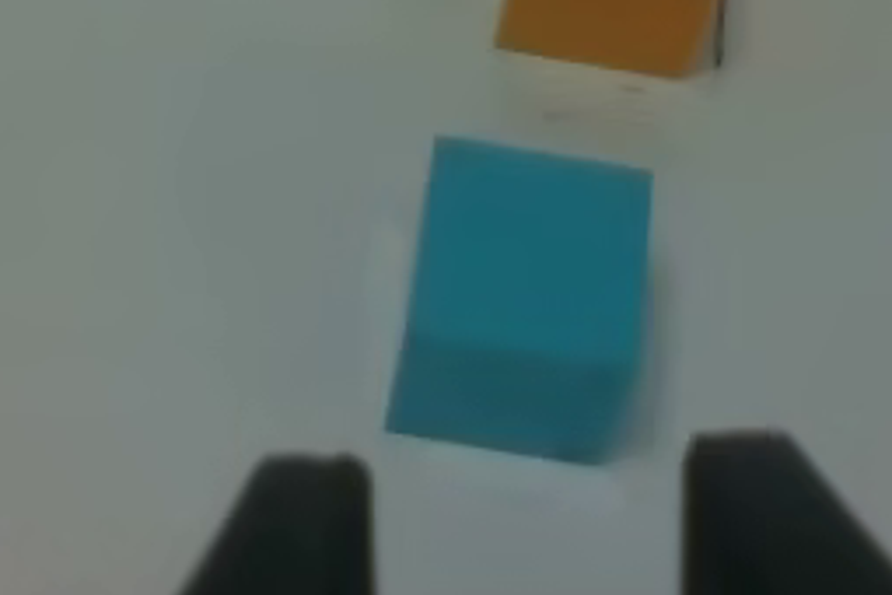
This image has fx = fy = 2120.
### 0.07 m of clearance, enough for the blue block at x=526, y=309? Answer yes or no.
yes

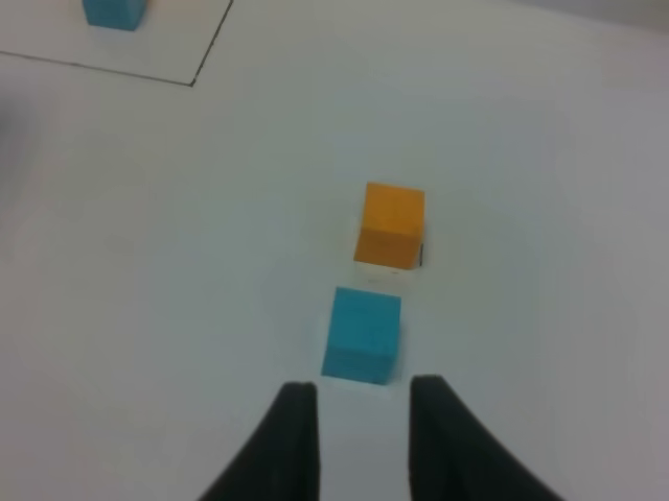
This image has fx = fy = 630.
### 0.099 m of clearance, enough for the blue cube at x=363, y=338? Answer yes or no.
yes

